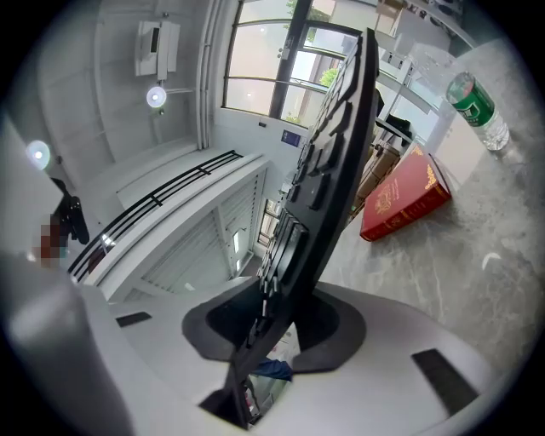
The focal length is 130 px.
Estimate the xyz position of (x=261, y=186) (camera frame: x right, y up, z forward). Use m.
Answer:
(-0.441, 0.889, 3.988)

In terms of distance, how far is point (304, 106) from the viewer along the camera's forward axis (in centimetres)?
243.7

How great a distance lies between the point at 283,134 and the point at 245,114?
4.030 ft

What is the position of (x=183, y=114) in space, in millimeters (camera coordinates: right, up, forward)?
(-2893, 3186, 2942)

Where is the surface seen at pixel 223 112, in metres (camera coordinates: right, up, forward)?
(-1.496, 2.976, 3.024)

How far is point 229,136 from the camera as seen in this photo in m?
3.414

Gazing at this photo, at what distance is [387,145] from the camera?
1.216 m

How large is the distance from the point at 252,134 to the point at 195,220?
2.640 metres

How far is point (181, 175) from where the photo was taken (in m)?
2.543

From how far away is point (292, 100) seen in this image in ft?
7.982

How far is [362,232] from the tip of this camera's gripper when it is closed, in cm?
38.2

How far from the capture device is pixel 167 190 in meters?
2.232

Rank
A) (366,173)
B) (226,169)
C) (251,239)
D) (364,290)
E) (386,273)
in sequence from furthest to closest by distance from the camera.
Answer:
(251,239) > (226,169) > (366,173) > (364,290) > (386,273)

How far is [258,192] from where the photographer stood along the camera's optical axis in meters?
4.172

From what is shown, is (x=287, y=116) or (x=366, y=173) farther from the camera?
(x=287, y=116)

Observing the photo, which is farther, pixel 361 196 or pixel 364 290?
pixel 361 196

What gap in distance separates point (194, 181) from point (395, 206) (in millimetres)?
3215

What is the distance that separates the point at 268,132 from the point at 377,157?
2.495 metres

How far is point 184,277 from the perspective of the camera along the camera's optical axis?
2.618m

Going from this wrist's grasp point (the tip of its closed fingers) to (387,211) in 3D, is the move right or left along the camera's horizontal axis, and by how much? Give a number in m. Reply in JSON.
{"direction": "right", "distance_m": 0.303}

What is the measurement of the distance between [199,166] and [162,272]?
2568 millimetres

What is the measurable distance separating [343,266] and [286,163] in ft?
10.258

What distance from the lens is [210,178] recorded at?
2279 millimetres

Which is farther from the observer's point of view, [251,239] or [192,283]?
[251,239]

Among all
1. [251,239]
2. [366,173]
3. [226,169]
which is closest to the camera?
[366,173]

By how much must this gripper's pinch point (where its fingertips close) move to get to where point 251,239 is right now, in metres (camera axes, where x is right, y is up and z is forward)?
(-1.053, -1.062, 5.630)

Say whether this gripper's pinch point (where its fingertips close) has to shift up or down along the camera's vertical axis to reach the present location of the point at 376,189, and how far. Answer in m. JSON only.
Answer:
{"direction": "up", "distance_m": 0.143}
